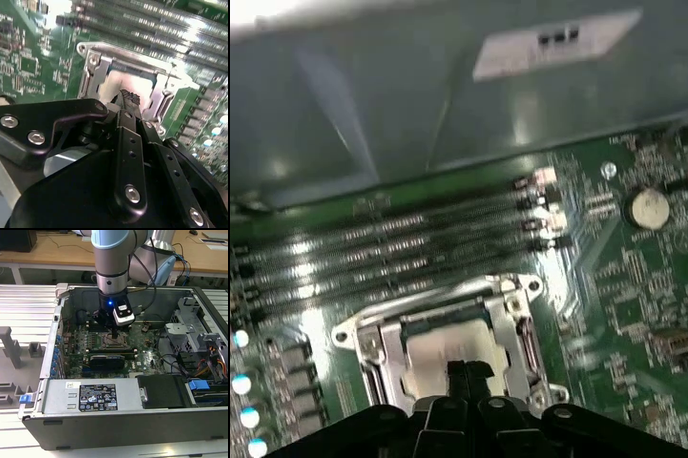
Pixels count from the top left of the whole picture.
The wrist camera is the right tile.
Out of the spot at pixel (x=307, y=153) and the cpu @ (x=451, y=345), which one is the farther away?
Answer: The cpu @ (x=451, y=345) is deeper.
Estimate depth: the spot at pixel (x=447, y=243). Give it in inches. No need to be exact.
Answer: About 7 in.
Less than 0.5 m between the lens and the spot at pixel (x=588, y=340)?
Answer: Yes
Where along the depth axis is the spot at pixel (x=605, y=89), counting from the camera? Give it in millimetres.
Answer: Maybe 115 mm.
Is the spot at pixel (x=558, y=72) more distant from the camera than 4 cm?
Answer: Yes
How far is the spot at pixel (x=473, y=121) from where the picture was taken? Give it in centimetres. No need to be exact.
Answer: The camera is 11 cm from the spot at pixel (x=473, y=121).
